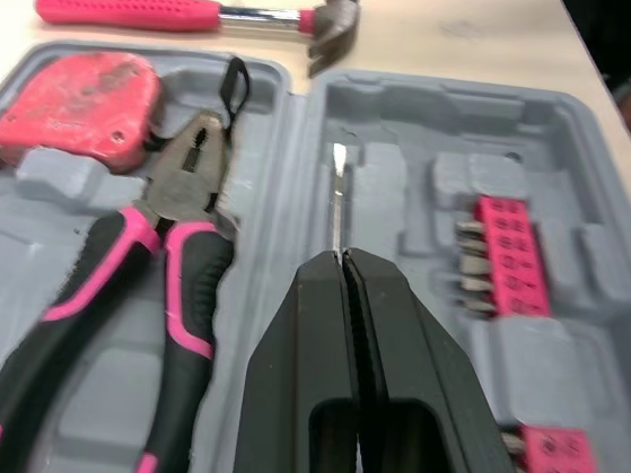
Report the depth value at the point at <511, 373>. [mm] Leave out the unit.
124
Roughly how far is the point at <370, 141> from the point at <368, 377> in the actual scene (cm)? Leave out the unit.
14.4
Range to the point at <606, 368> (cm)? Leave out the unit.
14.3
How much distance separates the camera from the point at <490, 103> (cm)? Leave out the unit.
19.1
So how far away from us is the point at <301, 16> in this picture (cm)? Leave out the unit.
24.1
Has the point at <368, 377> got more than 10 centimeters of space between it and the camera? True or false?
False.
